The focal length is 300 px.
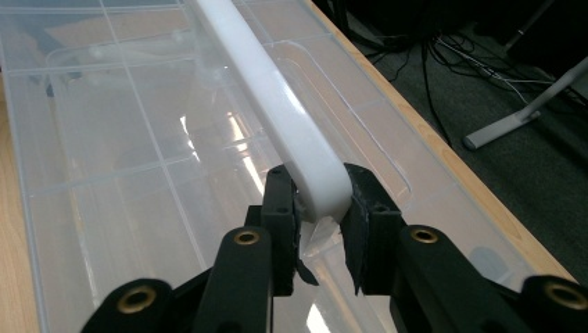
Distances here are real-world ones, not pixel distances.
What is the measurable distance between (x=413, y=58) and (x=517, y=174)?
74.4 centimetres

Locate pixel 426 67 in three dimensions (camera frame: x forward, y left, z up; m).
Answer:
(1.559, -0.692, 0.515)

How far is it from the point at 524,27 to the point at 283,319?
2.022 m

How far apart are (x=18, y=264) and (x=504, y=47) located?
2218 mm

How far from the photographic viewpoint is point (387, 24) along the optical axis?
154.4cm

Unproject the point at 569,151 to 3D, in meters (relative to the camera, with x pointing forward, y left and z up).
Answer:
(1.398, -1.288, 0.068)

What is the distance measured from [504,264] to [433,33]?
1.617 metres

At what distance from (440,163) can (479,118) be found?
126.2 centimetres

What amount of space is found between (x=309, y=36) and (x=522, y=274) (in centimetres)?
42.8

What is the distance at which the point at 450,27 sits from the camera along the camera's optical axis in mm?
1670

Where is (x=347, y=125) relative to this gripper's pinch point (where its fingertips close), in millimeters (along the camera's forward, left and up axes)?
(288, -63, 61)

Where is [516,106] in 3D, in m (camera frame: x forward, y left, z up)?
(1.507, -1.125, 0.304)

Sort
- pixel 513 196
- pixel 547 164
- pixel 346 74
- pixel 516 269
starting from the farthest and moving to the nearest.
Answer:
pixel 547 164
pixel 513 196
pixel 346 74
pixel 516 269

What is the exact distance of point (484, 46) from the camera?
1725 millimetres

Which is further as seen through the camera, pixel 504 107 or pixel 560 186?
pixel 504 107

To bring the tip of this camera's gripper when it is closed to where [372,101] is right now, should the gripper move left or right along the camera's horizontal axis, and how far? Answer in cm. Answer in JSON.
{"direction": "right", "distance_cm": 10.4}

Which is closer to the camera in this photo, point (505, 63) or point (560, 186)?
point (560, 186)

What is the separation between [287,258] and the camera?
7.7 centimetres

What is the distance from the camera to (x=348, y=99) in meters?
0.425

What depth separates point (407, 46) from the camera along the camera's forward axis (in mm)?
1571

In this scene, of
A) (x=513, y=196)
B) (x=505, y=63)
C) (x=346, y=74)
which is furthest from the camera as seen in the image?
(x=505, y=63)

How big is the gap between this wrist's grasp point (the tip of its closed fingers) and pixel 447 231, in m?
0.297

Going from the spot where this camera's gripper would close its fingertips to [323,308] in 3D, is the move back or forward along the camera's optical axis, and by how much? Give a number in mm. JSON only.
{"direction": "forward", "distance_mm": 170}

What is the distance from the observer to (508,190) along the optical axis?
1.235 metres

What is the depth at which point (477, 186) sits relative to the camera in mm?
385

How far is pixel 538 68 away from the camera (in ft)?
5.390
